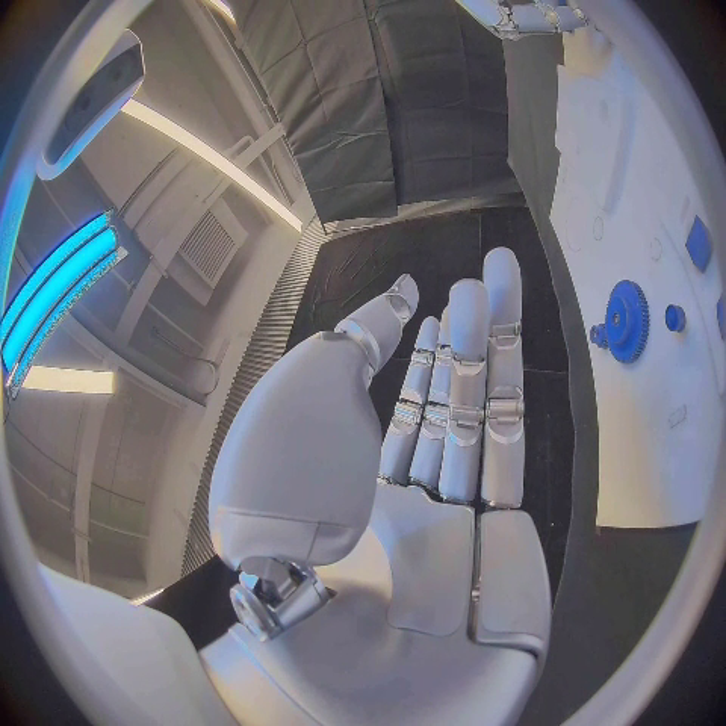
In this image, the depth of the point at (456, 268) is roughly 881 mm.
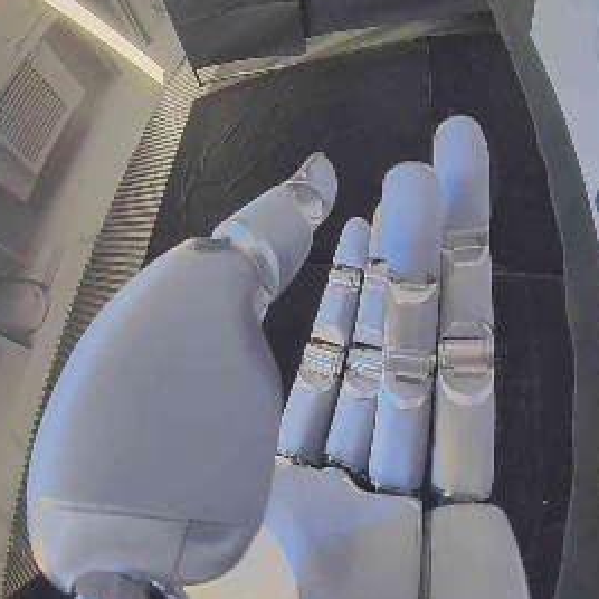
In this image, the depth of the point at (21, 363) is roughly 1091 mm.
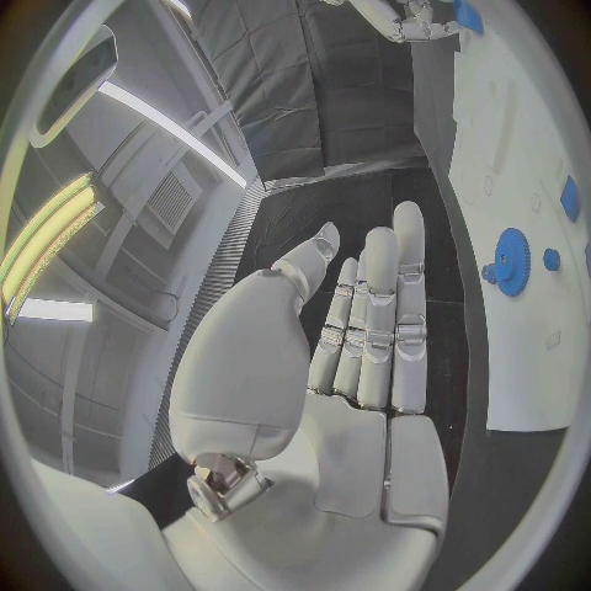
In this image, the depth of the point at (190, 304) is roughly 1294 mm.
